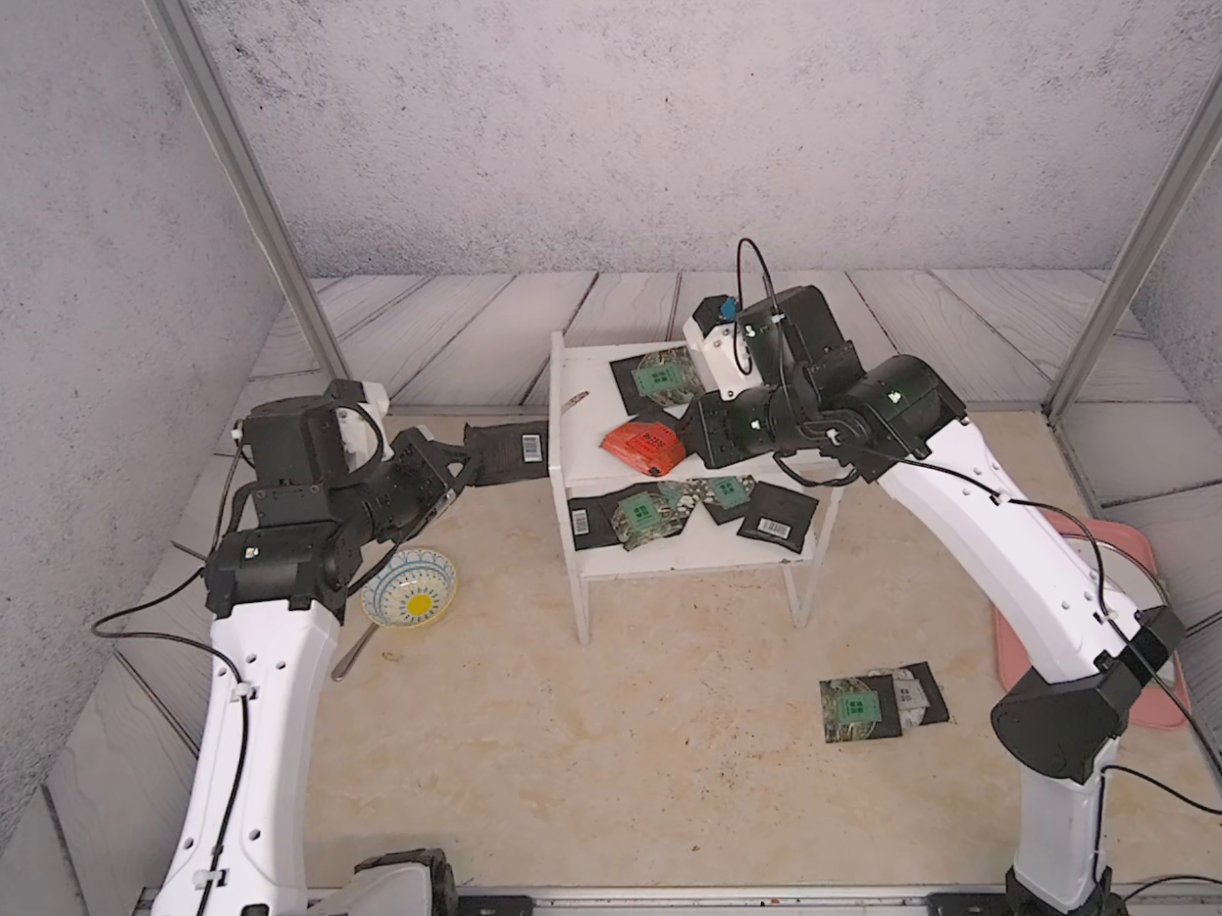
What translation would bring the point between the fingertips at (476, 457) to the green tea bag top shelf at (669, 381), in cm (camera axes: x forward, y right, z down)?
6.9, 19.0, -8.3
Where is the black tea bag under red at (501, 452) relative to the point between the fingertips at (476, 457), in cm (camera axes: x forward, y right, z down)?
0.2, 2.5, -0.5
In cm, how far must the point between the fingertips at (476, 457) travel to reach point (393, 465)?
10.9
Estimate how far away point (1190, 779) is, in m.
0.86
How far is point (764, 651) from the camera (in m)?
0.96
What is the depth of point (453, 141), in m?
0.94
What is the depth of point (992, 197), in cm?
99.6
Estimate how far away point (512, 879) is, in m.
0.79
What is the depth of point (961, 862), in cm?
79.8
